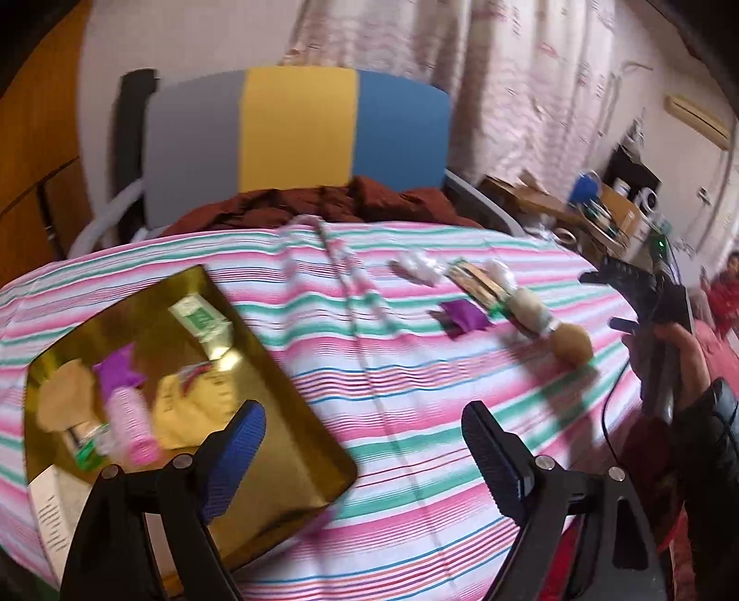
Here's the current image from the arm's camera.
### Give me the depth of the spot at <331, 138>. Give it in millimetres.
roughly 802 mm

### Do you think the spot at <397, 232> or the spot at <412, 539> is closer to the camera?
the spot at <412, 539>

### Not the pixel distance, the real one: how far is the spot at <397, 232> from the spot at <331, 138>? Give it in millimetres.
roughly 567 mm

### Compared with the spot at <527, 300>, is the spot at <415, 140> farther from the camera? (yes/no)
yes

### Please tell me the depth of the spot at <370, 552> as seen from the camera. Give it in millimetres.
roughly 158 mm

### Find the depth of the spot at <462, 338>. Give it in millimetres.
roughly 338 mm

### need distance the spot at <412, 539> to the spot at <415, 140>
Give it in millimetres.
roughly 1101 mm

### Could you work out the distance between the spot at <527, 300> and the spot at <370, 552>? Give it in millimetres.
roughly 372 mm

